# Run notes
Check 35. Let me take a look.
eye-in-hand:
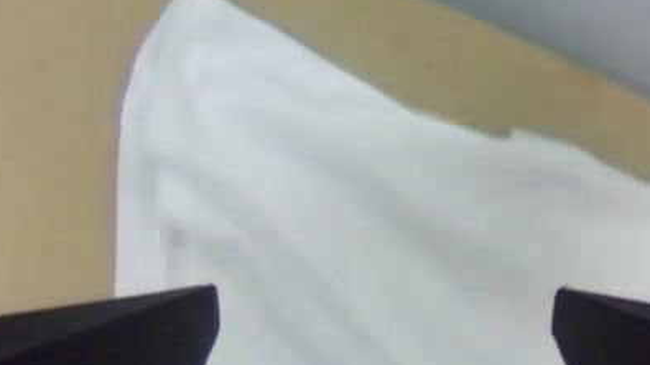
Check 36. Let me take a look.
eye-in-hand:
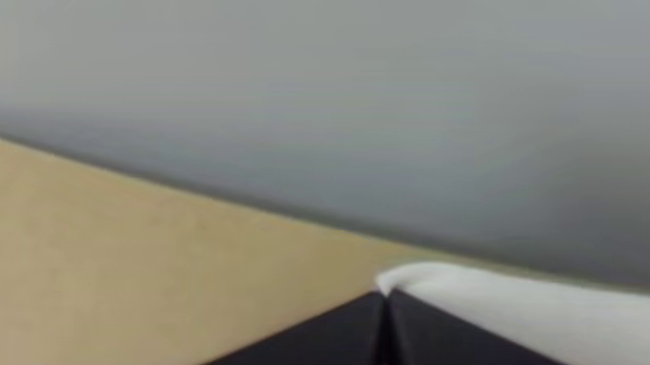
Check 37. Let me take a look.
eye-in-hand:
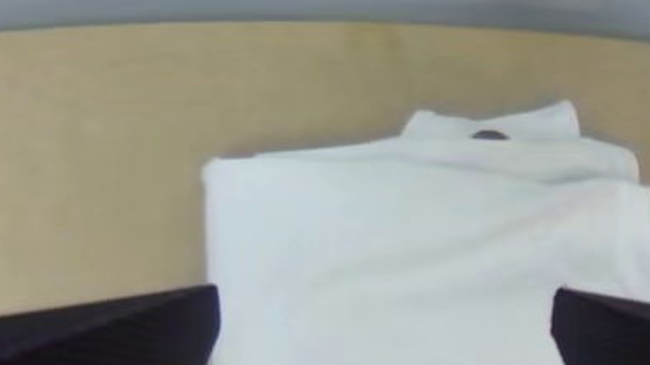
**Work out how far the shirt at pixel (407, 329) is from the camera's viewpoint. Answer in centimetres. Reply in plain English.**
The depth is 32.3cm.

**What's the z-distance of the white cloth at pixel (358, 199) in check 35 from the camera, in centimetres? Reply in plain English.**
Roughly 32.0cm from the viewpoint.

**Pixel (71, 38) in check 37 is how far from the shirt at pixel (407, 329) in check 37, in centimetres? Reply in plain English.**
Around 28.8cm, point to point.

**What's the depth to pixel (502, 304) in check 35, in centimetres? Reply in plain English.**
Depth: 32.4cm.

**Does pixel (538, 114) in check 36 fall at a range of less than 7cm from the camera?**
nope

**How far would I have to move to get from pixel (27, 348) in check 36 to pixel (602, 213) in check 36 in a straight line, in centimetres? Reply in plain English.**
roughly 21.4cm

